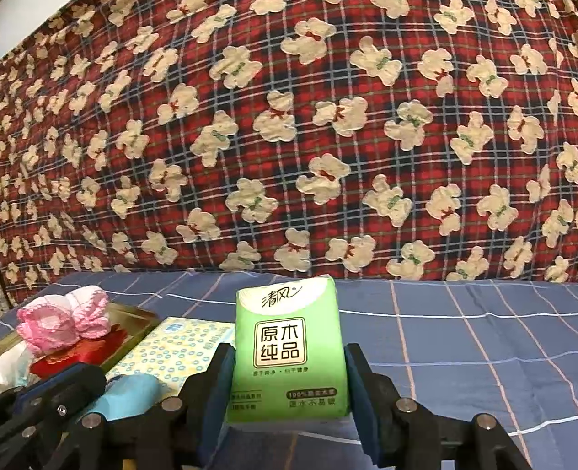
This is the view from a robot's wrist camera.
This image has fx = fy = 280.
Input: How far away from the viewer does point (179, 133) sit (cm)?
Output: 39.2 centimetres
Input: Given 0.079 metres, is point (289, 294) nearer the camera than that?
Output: No
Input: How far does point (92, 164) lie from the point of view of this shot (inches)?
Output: 17.2 inches
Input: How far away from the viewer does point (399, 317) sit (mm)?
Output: 309 millimetres
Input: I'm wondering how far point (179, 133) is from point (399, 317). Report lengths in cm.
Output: 40.3 centimetres
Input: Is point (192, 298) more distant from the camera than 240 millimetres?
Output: Yes
